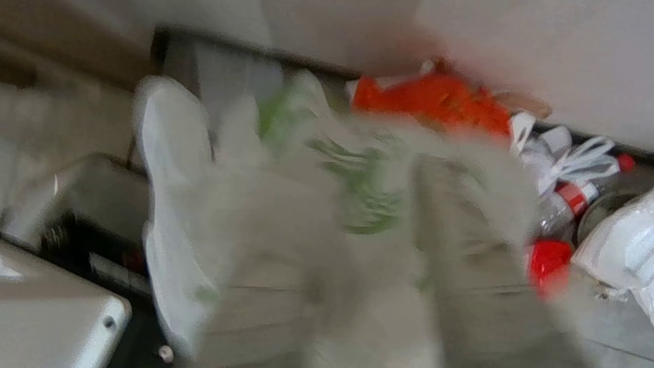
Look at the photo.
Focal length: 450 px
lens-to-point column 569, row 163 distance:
0.809 m
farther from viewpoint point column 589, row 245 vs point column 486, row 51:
point column 589, row 245
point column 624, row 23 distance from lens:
0.421 m
